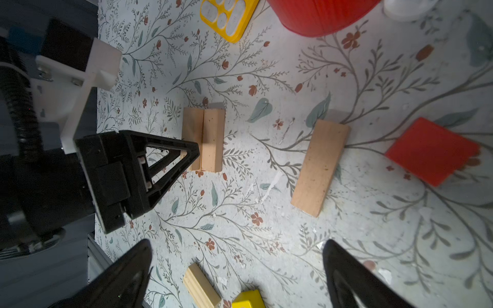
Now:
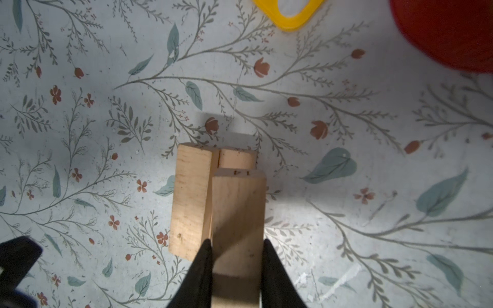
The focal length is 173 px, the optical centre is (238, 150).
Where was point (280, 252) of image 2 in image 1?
[238, 171]
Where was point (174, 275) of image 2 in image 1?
[189, 196]
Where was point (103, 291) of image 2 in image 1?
[157, 214]
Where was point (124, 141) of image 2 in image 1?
[169, 120]
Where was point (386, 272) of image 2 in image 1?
[295, 173]
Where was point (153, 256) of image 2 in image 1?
[180, 186]
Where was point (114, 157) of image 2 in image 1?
[165, 130]
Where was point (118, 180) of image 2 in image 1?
hidden
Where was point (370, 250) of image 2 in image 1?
[285, 160]
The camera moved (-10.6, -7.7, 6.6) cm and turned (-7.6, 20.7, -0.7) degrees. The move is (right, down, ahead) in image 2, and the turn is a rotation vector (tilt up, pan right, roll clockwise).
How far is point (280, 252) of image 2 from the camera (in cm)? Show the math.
In image 1: (238, 171)
Lens distortion: small, but non-square pixels can throw off triangulation
Depth: about 13.2 cm
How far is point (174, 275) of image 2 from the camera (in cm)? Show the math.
In image 1: (189, 196)
Lens distortion: small, but non-square pixels can throw off triangulation
Depth: about 16.2 cm
